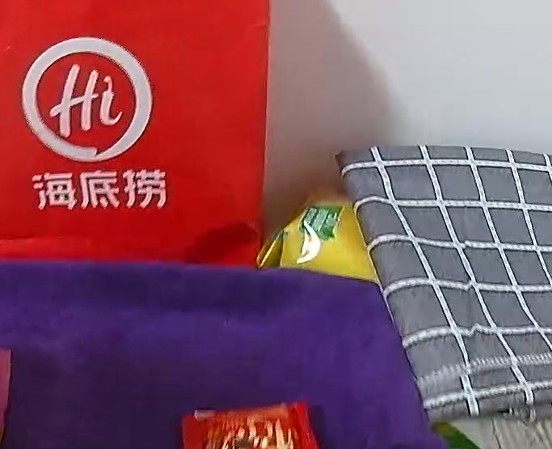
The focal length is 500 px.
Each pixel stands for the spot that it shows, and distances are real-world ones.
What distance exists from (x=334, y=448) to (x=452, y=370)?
0.284 feet

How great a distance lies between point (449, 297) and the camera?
320mm

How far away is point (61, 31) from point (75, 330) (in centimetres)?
20.3

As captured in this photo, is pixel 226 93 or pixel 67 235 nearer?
pixel 226 93

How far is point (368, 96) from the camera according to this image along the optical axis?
0.419 m

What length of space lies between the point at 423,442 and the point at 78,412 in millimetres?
196

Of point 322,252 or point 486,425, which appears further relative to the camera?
point 322,252

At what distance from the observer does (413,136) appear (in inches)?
17.18

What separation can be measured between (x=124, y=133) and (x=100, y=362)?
0.489 feet

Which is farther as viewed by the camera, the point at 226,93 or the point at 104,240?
the point at 104,240

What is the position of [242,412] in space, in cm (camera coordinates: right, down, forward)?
(-1.7, 9.8, 24.7)

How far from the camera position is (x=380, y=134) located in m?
0.434

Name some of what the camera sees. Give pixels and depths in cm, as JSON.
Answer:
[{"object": "red bag", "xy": [99, 102], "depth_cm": 29.5}]

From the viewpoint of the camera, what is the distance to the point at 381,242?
347 mm

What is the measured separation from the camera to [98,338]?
0.318 m

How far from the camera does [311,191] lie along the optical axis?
449mm

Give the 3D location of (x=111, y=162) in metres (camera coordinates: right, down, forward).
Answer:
(-0.106, -0.045, 0.317)

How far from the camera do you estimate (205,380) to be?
0.958 ft
